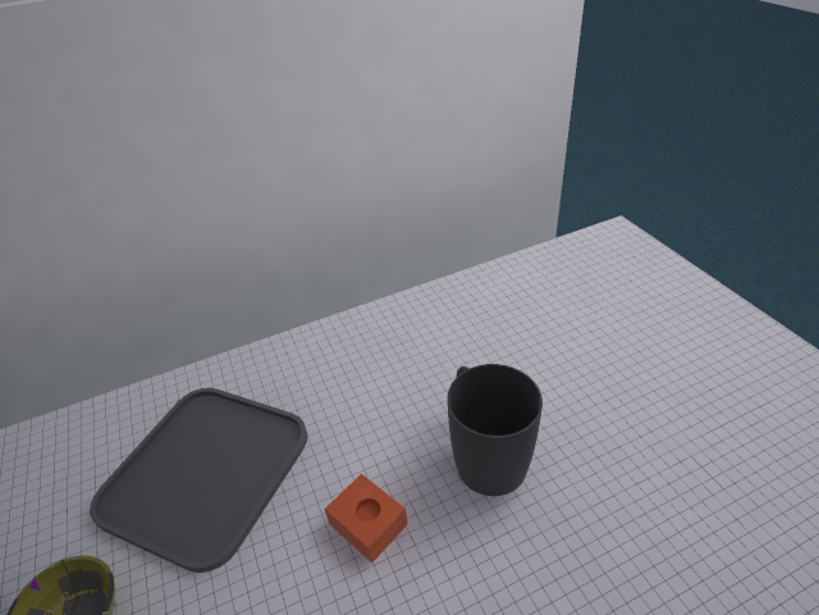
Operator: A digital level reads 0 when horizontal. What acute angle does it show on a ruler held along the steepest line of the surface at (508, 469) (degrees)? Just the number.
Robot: 86
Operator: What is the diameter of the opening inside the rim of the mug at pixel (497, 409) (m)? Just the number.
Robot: 0.09
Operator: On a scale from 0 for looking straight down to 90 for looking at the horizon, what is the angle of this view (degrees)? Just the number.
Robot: 49
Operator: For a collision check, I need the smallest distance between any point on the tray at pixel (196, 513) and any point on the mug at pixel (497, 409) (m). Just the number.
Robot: 0.17
